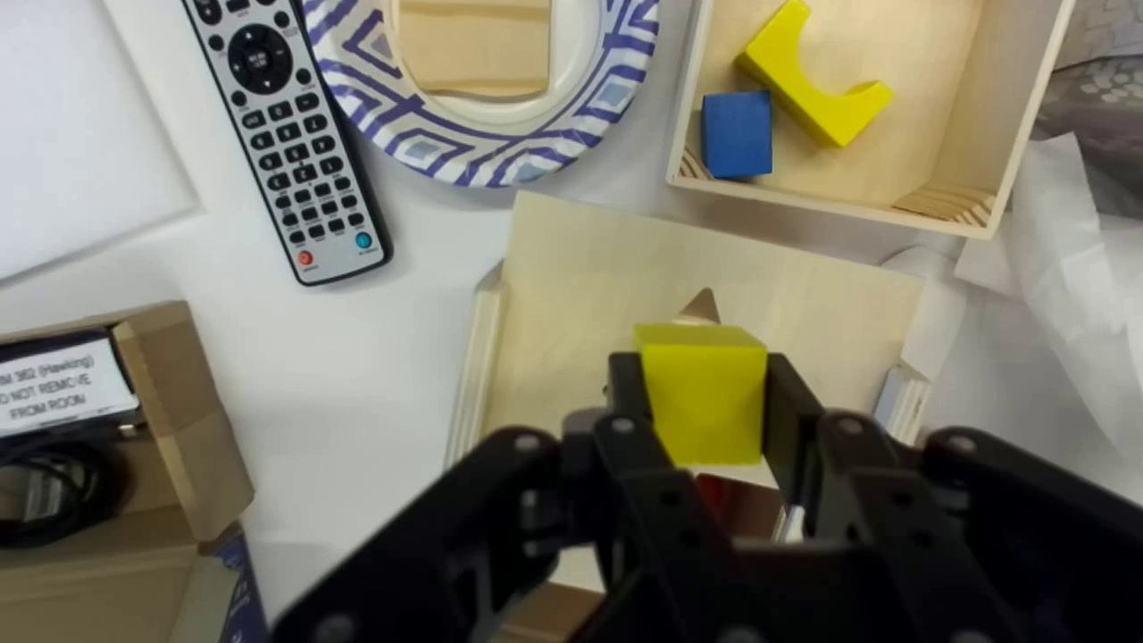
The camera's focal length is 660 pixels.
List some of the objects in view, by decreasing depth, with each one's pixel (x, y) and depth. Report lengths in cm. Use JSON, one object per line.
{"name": "cardboard box", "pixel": [172, 566], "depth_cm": 33.2}
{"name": "white foam sheet", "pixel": [87, 160], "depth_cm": 32.9}
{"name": "remote control", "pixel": [319, 199], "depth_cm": 30.7}
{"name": "wooden block", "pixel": [485, 48], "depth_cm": 29.7}
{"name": "wooden box", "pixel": [967, 79], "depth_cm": 28.9}
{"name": "paper plate", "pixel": [602, 51], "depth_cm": 28.9}
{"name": "blue cube", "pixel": [737, 127], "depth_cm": 28.6}

